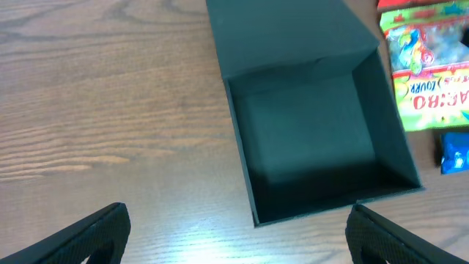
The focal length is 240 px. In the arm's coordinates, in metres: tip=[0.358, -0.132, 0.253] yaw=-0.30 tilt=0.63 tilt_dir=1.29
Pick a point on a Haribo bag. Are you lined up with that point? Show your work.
Haribo bag: pixel (423, 29)
Spot straight below the gripper: (237, 184)
Offset right in the picture ≈ 0.281 m
Offset up in the picture ≈ 0.232 m
Picture right, in the arm's axes = (cos(yaw), sin(yaw)) = (cos(-0.30), sin(-0.30)) = (0.955, -0.296)
Picture up, in the arm's axes = (-sin(yaw), cos(yaw)) = (0.296, 0.955)
Move = offset right · picture right + offset up · picture up = 0.281 · (0.955, -0.296) + 0.232 · (0.296, 0.955) = (0.337, 0.138) m
Target = tip + move = (0.358, -0.132) + (0.337, 0.138) = (0.695, 0.006) m
Length of the move = √(0.337² + 0.138²) = 0.364 m
Lined up (within 0.02 m)? 0.364 ≥ 0.02, so no
